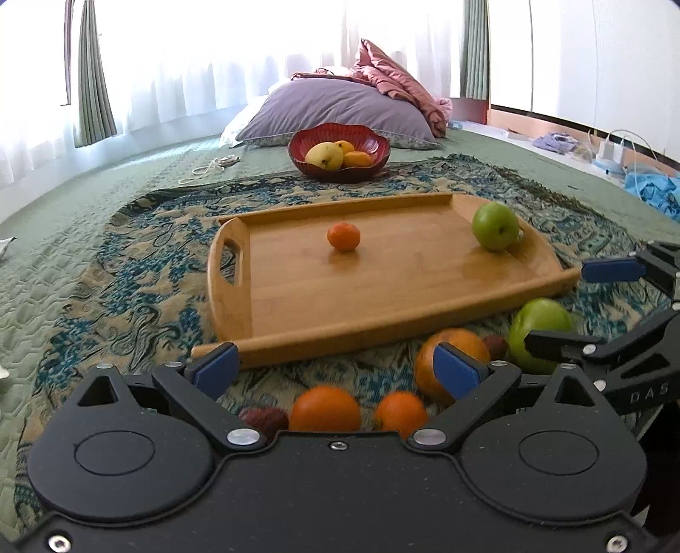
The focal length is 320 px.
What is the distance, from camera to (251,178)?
646mm

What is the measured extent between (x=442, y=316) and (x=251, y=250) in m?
0.228

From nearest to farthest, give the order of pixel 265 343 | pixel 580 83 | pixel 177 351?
pixel 265 343, pixel 177 351, pixel 580 83

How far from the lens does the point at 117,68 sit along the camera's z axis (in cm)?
112.9

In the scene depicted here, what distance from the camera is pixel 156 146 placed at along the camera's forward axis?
144.9cm

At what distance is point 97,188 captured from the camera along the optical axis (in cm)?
84.2

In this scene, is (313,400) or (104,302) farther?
(104,302)

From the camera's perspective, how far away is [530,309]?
0.203m

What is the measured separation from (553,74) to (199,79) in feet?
5.779

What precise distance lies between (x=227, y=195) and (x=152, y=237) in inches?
6.87

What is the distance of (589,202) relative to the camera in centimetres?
53.0

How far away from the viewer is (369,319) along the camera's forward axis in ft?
0.747

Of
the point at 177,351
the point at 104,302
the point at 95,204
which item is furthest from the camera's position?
the point at 95,204

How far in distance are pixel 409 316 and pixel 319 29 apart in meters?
1.704

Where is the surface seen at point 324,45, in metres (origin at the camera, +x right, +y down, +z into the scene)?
(-0.074, -1.177, 1.380)

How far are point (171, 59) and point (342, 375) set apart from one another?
5.857 feet

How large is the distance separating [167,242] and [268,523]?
0.438 metres

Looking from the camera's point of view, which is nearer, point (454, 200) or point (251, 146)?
point (454, 200)

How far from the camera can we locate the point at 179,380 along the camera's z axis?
0.263 ft

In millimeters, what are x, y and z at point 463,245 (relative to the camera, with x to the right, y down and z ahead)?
(148, -27, 356)

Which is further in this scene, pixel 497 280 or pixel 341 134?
pixel 341 134

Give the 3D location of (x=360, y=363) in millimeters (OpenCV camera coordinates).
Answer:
(16, 70, 225)

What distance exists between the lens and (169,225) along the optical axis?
45.5 cm
